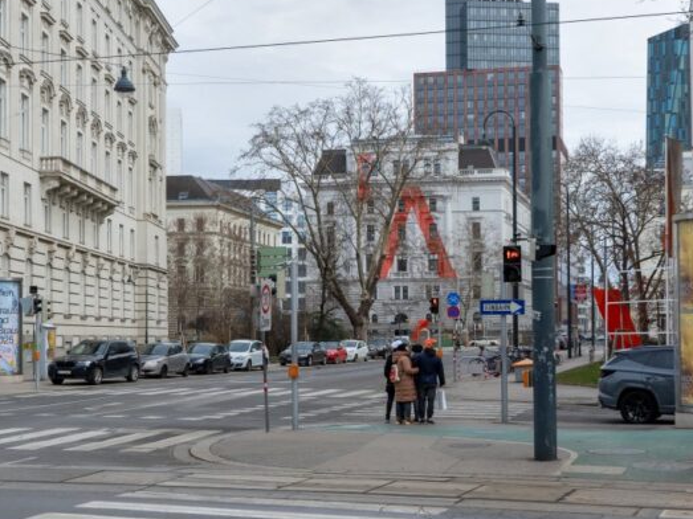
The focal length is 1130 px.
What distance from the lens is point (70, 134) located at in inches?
2388

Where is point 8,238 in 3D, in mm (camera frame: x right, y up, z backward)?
(-15218, 926, -50588)

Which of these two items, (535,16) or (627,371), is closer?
(535,16)

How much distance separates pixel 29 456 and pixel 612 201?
37381 millimetres

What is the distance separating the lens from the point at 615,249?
6333 cm

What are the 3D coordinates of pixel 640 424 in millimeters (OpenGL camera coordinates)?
(5960, -3346, -23062)

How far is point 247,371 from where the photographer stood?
57.7 meters

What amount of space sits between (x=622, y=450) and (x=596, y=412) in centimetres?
1052

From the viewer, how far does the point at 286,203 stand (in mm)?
74298

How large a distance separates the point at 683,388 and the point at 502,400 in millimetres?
3817

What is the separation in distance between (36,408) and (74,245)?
34167 mm

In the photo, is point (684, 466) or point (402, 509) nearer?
point (402, 509)

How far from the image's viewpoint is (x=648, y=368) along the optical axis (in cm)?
2327

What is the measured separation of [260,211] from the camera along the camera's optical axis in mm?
76677

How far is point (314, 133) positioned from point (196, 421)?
4802 cm

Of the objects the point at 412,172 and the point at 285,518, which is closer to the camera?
the point at 285,518

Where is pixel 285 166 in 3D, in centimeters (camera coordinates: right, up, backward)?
(-384, 587, -7114)

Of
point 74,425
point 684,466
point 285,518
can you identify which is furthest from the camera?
point 74,425

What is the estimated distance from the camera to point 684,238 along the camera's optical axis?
20653mm

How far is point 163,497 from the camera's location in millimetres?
12496

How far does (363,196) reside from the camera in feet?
238

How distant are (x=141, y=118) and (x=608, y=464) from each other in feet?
212

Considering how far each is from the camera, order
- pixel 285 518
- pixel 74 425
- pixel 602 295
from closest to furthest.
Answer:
pixel 285 518
pixel 74 425
pixel 602 295
